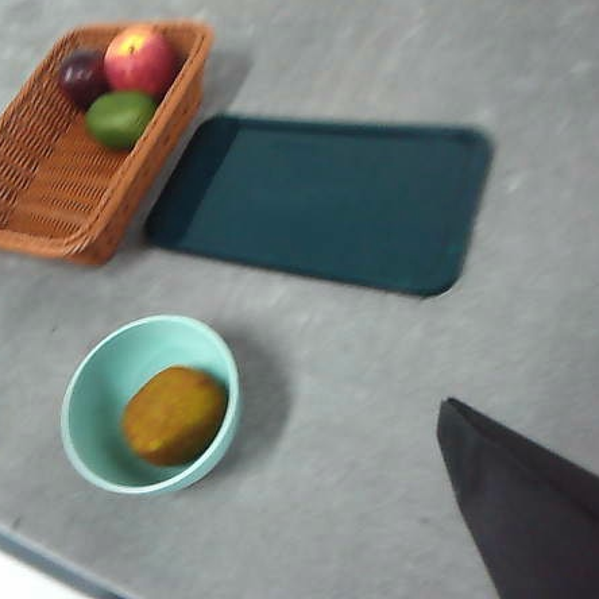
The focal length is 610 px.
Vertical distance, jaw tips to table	28 cm
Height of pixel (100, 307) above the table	0 cm
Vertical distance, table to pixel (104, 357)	5 cm
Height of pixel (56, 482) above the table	0 cm
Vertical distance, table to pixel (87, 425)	4 cm
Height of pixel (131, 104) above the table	6 cm
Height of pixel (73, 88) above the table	6 cm
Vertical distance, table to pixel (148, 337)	4 cm
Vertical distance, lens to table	39 cm
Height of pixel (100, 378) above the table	4 cm
